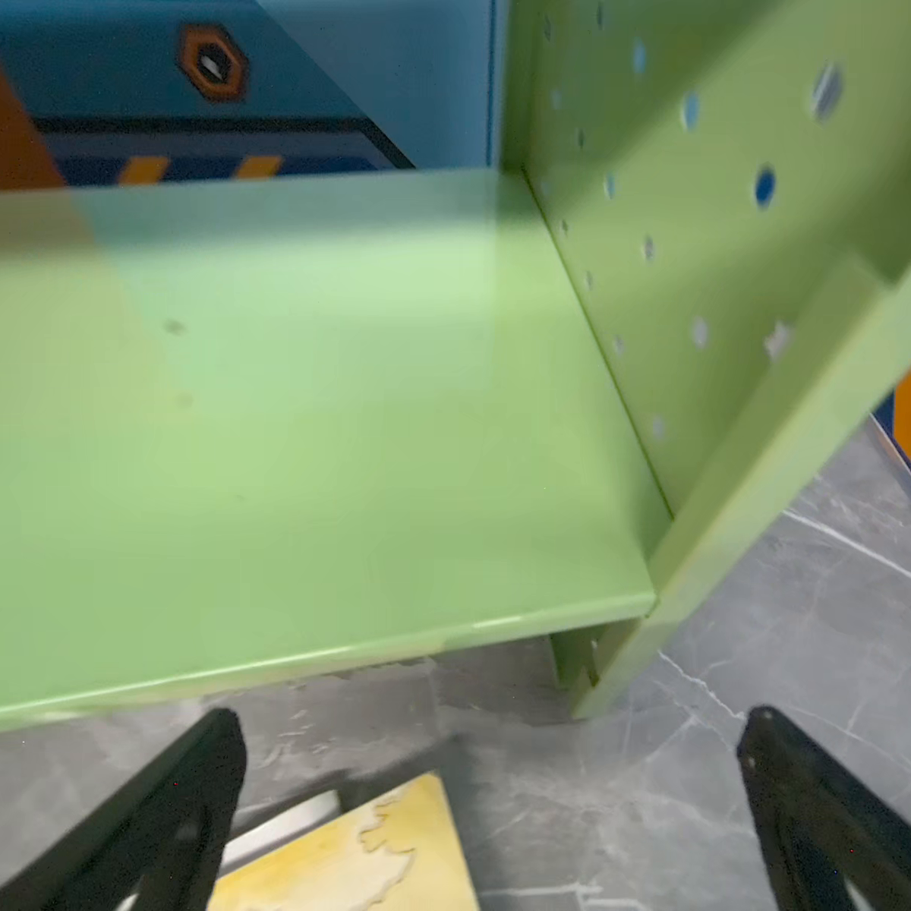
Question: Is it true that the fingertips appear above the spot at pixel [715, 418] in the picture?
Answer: no

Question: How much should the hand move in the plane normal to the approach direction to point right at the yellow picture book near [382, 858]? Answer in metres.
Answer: 0.039 m to the left and 0.114 m down

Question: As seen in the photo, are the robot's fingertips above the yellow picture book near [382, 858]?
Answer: yes

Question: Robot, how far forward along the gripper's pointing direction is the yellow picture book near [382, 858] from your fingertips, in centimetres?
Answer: 3.8 cm

